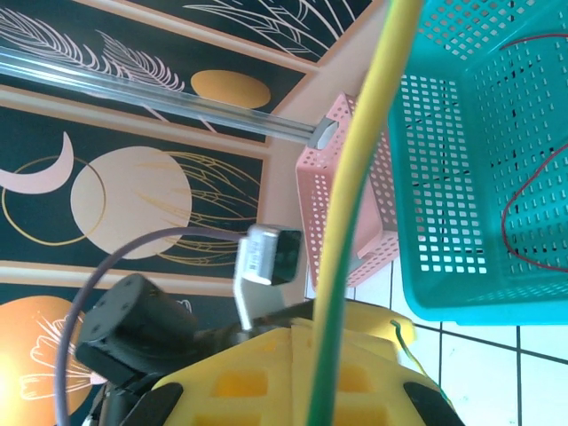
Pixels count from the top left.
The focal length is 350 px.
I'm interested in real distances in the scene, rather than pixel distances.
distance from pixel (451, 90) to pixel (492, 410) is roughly 378 mm
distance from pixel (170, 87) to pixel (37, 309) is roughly 542 mm
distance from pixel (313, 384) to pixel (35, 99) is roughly 894 mm
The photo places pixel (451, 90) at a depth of 451 mm.
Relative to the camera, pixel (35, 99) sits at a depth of 730 mm.
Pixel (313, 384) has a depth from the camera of 62 mm.
